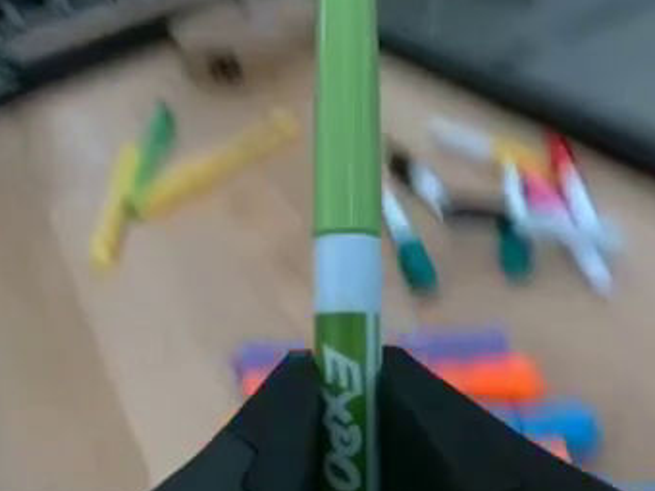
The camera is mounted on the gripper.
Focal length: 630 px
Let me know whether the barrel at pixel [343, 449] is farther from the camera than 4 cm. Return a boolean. true
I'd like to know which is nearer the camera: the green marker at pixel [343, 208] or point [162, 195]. green marker at pixel [343, 208]
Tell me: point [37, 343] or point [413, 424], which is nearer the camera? point [413, 424]
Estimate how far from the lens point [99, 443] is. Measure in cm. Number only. 26.8
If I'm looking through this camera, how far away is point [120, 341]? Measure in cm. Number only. 31.6
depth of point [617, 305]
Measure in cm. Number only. 28.4
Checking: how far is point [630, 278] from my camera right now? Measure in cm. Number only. 29.5
